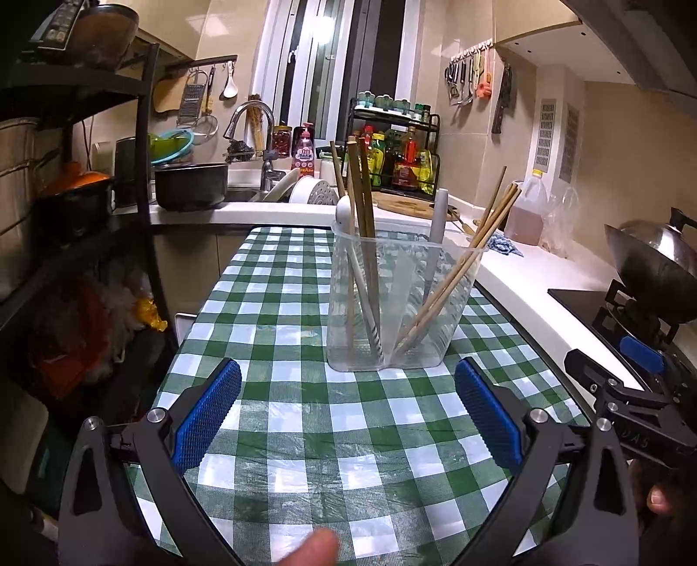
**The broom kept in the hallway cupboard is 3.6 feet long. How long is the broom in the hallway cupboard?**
The broom in the hallway cupboard is 3.6 feet long.

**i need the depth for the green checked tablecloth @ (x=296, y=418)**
About 219 mm.

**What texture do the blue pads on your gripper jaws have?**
A bumpy, grid-like texture

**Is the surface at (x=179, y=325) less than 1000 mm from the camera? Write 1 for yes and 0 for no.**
1

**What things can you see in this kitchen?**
I can see a checked tablecloth, a clear plastic container holding chopsticks and utensils, a sink tap, pots, bottles on a rack, and a wok on a stove.

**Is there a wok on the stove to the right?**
Yes, there is.

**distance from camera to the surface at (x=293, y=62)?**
About 971 mm.

